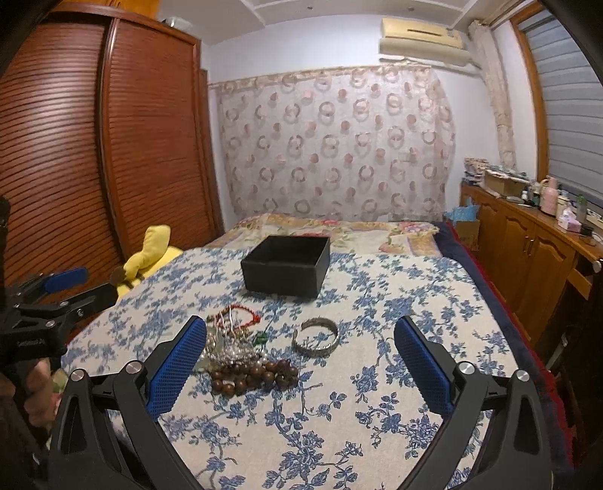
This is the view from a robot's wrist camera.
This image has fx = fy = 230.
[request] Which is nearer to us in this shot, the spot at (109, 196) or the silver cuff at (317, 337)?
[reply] the silver cuff at (317, 337)
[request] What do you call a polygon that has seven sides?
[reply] A heptagon
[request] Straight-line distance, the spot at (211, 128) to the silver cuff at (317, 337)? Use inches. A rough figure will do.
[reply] 95 inches
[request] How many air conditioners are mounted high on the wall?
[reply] There is one air conditioner on the wall.
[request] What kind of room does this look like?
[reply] A bedroom
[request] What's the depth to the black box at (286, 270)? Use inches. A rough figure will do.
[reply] 14 inches
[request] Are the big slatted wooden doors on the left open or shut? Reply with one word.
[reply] Shut
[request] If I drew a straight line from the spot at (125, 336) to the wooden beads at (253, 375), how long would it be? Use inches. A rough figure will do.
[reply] 10 inches
